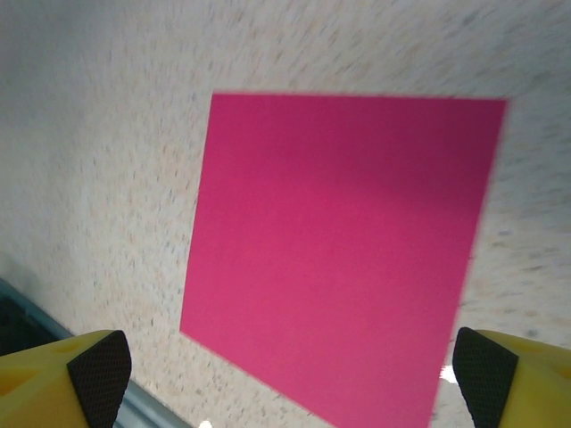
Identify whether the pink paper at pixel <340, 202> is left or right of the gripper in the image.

right

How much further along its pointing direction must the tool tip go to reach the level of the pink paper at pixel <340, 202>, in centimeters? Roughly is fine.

11

